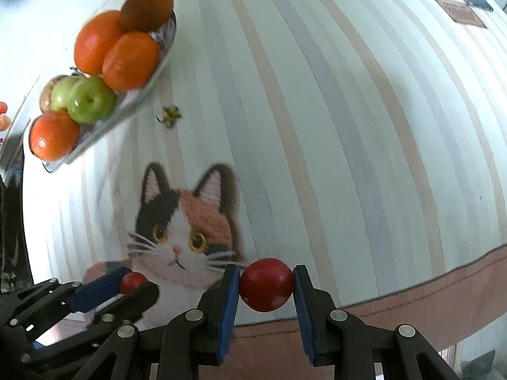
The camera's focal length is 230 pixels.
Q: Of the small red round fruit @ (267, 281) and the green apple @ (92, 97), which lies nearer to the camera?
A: the small red round fruit
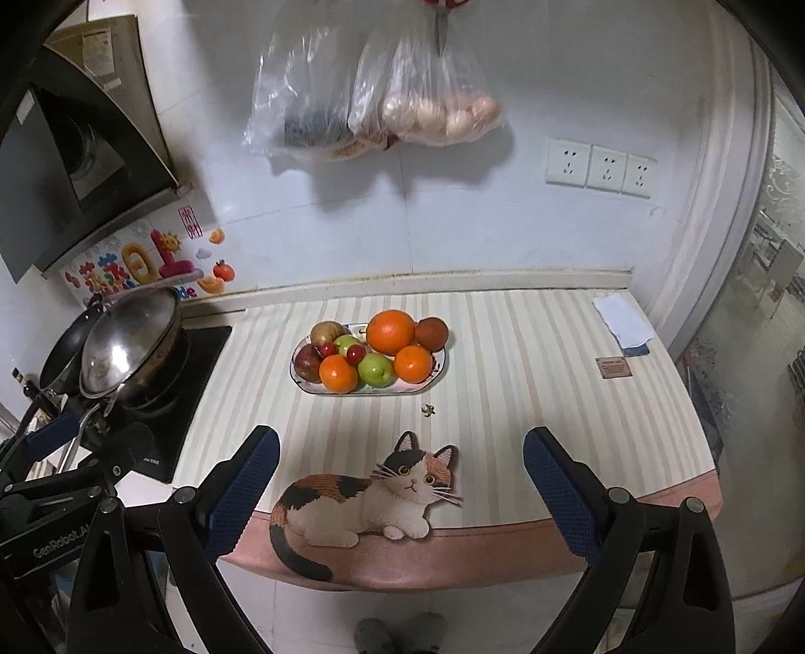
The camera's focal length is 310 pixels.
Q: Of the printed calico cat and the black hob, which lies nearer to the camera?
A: the printed calico cat
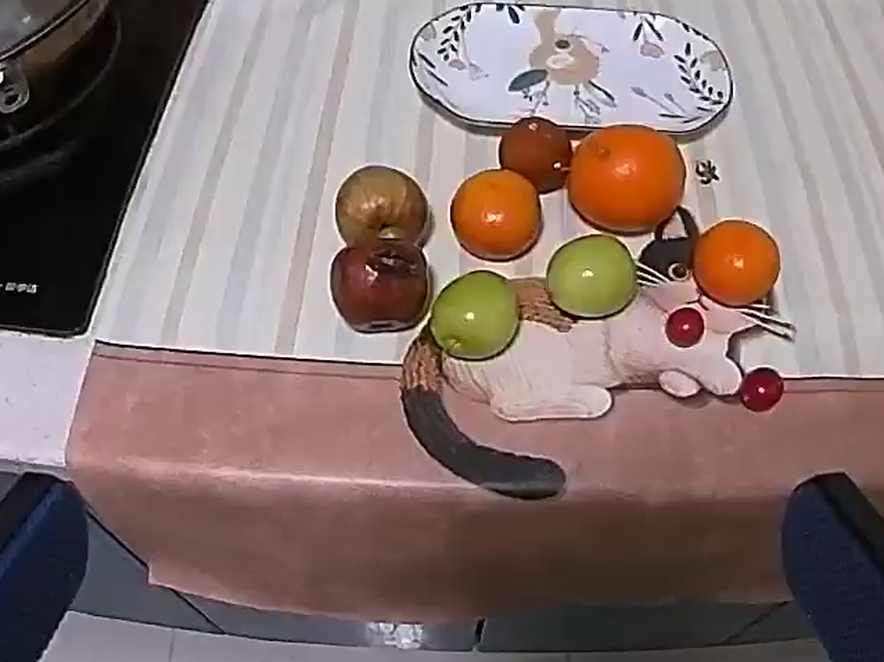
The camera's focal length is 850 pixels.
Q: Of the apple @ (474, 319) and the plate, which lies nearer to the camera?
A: the apple
